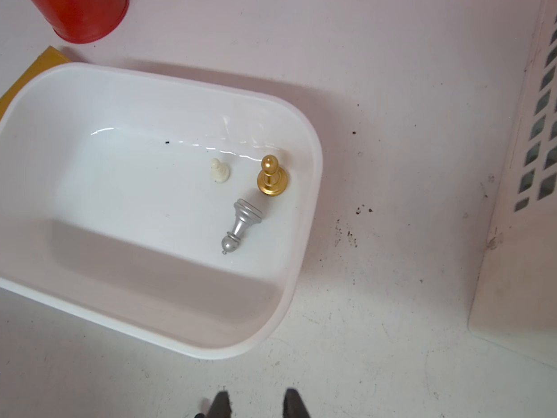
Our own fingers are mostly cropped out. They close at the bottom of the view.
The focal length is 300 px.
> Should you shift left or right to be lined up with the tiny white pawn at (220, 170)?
left
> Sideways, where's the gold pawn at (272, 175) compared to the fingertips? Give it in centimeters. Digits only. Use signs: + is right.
1.0
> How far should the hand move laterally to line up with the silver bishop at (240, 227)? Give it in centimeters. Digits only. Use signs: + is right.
-1.7
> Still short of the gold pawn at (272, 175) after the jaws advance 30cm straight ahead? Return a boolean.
false
